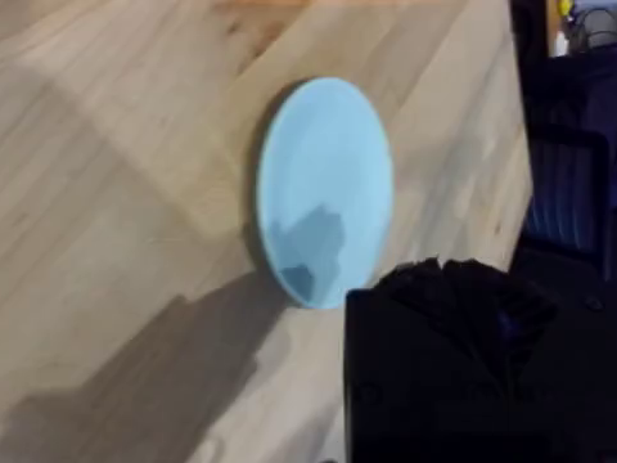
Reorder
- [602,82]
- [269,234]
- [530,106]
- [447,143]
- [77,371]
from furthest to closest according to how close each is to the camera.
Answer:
[530,106] → [602,82] → [447,143] → [269,234] → [77,371]

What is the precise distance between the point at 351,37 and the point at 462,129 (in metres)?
0.182

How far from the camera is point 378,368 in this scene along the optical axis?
0.132 m

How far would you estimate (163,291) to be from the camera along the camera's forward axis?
16.9cm

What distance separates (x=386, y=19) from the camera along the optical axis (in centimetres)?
28.0

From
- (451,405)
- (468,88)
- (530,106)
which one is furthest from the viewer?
(530,106)

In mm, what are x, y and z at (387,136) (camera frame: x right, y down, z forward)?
(50, -59, 292)

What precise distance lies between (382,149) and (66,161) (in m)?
0.175

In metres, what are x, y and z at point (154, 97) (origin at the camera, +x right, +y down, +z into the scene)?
(-0.051, -0.045, 0.161)

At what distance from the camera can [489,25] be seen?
1.420 ft

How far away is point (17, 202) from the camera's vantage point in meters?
0.130

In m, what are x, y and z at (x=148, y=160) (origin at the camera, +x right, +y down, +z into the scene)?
(-0.054, -0.024, 0.161)

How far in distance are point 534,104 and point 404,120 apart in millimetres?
1214

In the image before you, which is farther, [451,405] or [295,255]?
[295,255]

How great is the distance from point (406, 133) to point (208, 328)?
0.194 metres

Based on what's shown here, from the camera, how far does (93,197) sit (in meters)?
0.147

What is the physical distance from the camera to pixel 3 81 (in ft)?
0.415

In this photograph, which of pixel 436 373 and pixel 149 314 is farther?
pixel 149 314

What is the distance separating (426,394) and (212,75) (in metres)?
0.135

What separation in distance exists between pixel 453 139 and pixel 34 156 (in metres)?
0.321

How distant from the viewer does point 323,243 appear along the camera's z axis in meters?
0.235

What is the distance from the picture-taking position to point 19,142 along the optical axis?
13.0 centimetres

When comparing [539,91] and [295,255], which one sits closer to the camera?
[295,255]
